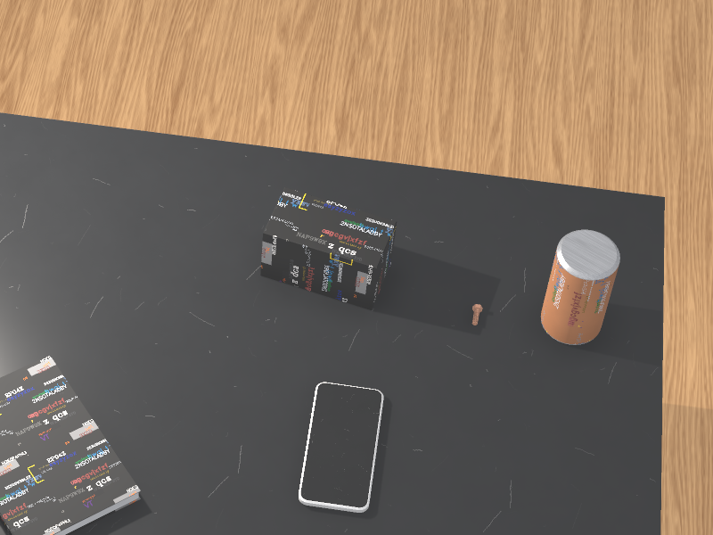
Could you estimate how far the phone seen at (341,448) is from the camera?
The distance from the camera to the phone seen at (341,448) is 2.05 m.
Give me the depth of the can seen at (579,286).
The distance between the lens and the can seen at (579,286) is 2.08 m.
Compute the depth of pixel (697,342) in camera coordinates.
Looking through the camera, pixel (697,342) is about 3.15 m away.
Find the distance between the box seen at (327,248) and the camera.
Looking through the camera, the box seen at (327,248) is about 2.13 m away.
